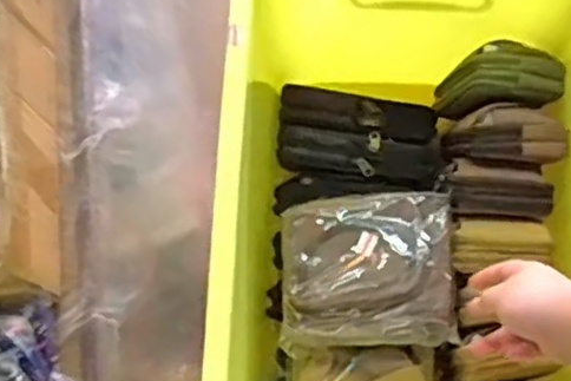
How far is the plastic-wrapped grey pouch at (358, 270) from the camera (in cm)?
78.9
